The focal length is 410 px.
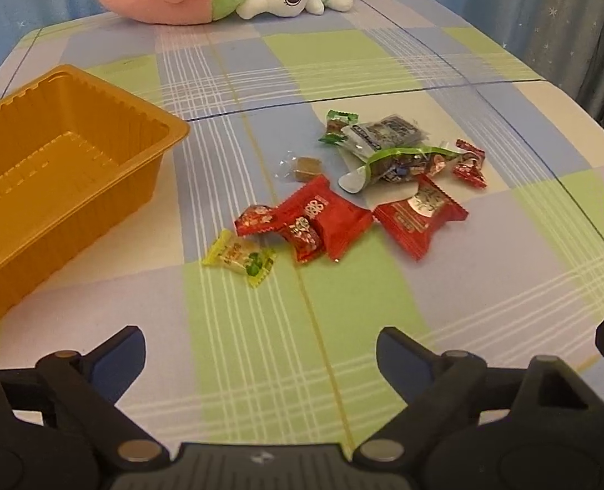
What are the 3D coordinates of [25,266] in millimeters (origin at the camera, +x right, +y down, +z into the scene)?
(-184, 16, 233)

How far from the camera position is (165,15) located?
1.703ft

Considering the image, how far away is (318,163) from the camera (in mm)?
345

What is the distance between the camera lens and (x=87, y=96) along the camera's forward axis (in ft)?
1.099

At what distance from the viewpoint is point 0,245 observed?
282 mm

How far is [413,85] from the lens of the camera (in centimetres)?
45.6

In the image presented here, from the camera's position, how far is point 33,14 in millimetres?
599

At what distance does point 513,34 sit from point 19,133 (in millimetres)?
1118

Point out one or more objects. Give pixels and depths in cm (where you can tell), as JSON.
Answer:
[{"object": "snacks", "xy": [350, 203]}, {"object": "orange tray", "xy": [11, 208], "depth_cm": 30.9}, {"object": "yellow-green candy", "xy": [240, 258], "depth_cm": 28.0}, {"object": "table", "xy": [522, 280], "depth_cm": 29.0}]

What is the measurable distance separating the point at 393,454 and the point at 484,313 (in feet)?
0.787

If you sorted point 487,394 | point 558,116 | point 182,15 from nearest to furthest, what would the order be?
point 487,394 → point 558,116 → point 182,15

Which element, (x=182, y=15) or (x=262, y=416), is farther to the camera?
(x=182, y=15)

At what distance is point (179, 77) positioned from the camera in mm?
445

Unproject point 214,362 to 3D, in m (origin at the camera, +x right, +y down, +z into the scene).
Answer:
(-0.052, 0.072, 0.243)

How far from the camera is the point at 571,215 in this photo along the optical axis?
337mm

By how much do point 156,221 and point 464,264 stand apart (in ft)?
0.787

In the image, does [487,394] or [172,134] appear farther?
[172,134]

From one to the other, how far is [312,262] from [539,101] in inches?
16.11
